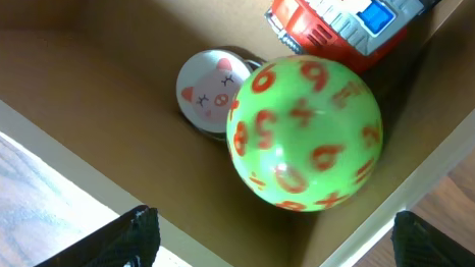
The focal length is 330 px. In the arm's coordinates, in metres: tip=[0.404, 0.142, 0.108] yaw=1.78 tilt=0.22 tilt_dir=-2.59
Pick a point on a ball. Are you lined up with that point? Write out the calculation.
Ball: at (304, 124)
Where the gripper would land: (279, 190)
Gap right in the picture ≈ 0.009 m
Gap up in the picture ≈ 0.026 m
Picture right, in the arm's axes = (cos(yaw), sin(yaw)) = (cos(1.78), sin(1.78)) = (-0.208, 0.978)
Picture up, in the arm's axes = (-sin(yaw), cos(yaw)) = (-0.978, -0.208)
Move = gap right * picture right + gap up * picture up = 0.009 * (-0.208, 0.978) + 0.026 * (-0.978, -0.208) = (-0.027, 0.003) m
Goal = tip + move = (0.404, 0.142) + (-0.027, 0.003) = (0.377, 0.145) m
Distance to move = sqrt((-0.027)^2 + 0.003^2) = 0.027 m
Lined up (within 0.02 m)? 0.027 >= 0.02, so no
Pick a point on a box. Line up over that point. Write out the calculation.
Box: at (87, 9)
Where the gripper would land: (279, 190)
Gap right in the picture ≈ -0.125 m
Gap up in the picture ≈ 0.074 m
Picture right, in the arm's axes = (cos(yaw), sin(yaw)) = (cos(1.78), sin(1.78)) = (-0.208, 0.978)
Picture up, in the arm's axes = (-sin(yaw), cos(yaw)) = (-0.978, -0.208)
Move = gap right * picture right + gap up * picture up = -0.125 * (-0.208, 0.978) + 0.074 * (-0.978, -0.208) = (-0.046, -0.138) m
Goal = tip + move = (0.404, 0.142) + (-0.046, -0.138) = (0.358, 0.004) m
Distance to move = sqrt((-0.046)^2 + (-0.138)^2) = 0.145 m
Lined up before moving (within 0.02 m)? 0.145 >= 0.02, so no
